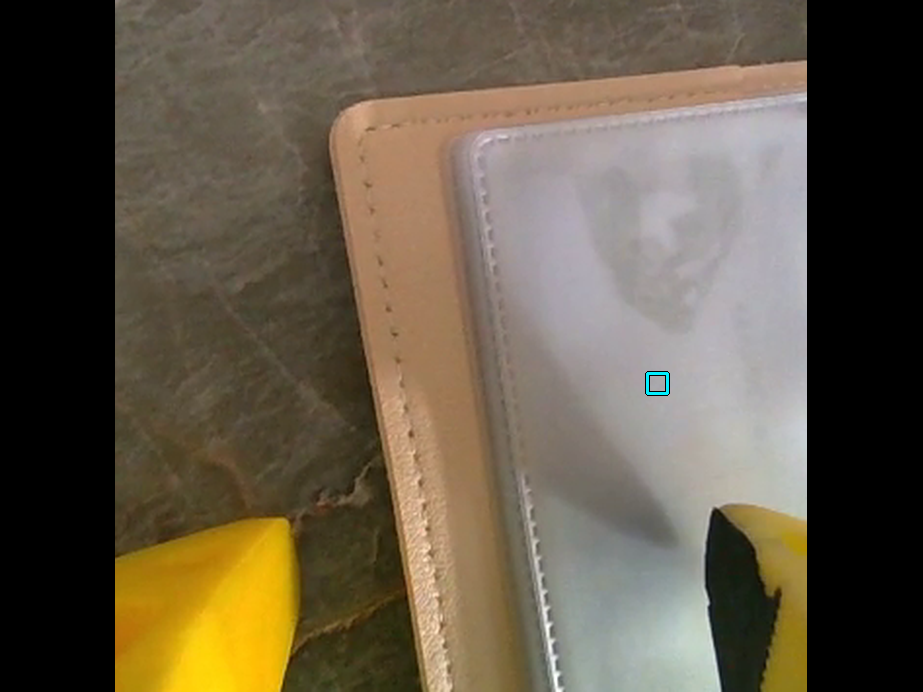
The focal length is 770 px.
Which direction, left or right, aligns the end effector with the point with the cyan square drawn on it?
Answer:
The answer is right.
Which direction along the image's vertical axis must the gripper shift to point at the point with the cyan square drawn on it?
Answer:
Up, in its own frame.
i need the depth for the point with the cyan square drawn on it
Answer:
Approximately 9.7 centimetres.
